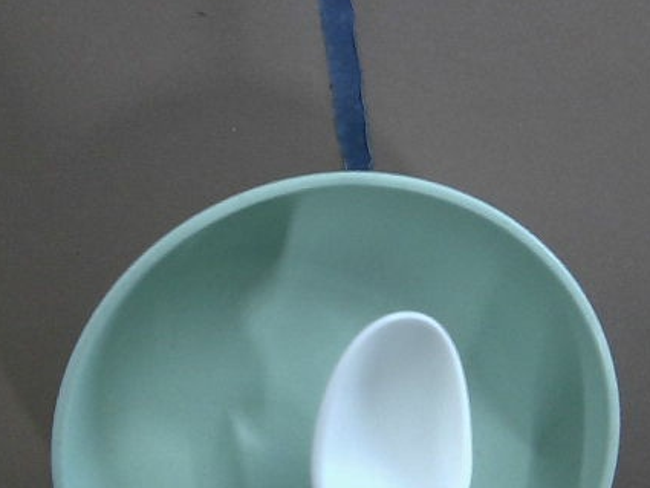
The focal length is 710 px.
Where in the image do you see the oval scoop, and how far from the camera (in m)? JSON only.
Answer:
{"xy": [393, 471], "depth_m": 0.151}

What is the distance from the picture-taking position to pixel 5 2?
194mm

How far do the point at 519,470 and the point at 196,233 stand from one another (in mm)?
118

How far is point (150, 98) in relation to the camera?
0.663 ft

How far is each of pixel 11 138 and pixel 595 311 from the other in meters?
0.184

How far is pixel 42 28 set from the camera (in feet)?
0.643

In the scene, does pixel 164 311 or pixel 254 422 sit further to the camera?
pixel 254 422

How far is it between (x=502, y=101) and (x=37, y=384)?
0.530ft

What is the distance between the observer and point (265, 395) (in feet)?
0.691

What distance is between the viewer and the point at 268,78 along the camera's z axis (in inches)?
8.04

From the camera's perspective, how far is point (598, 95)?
0.706 ft

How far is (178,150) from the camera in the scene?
20.5 cm

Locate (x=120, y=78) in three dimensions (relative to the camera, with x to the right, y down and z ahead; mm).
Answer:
(-57, -46, 200)

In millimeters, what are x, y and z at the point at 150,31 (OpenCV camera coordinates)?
(-48, -59, 199)

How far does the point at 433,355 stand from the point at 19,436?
0.132m

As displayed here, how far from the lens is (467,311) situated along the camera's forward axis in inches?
8.24
